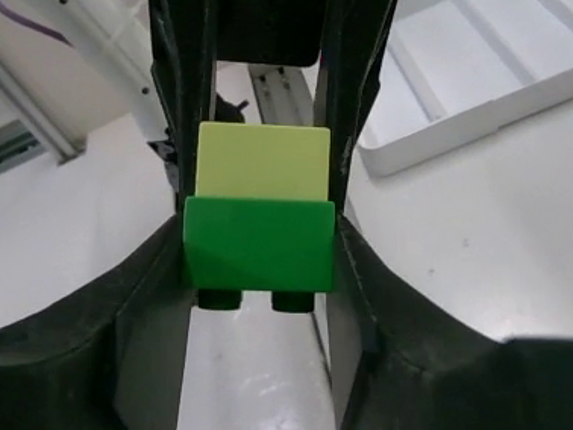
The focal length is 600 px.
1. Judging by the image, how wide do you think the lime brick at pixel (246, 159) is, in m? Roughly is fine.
About 0.02m, judging by the image.
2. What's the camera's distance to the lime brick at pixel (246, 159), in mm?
Looks like 142mm.
